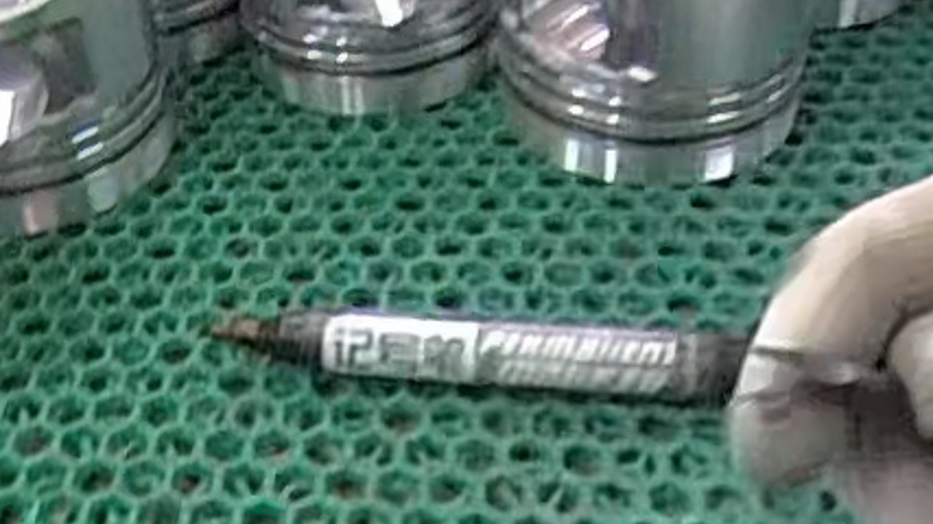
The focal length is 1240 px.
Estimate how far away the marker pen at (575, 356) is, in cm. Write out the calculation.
Edges: (222, 339), (863, 373)
Physical size across the line of sight: about 15.6 cm
Size in the image = sqrt((863 - 222)^2 + (373 - 339)^2) = 642 px
Depth = focal length * physical size / size in the image = 1240 * 15.6 / 642 = 30.1 cm
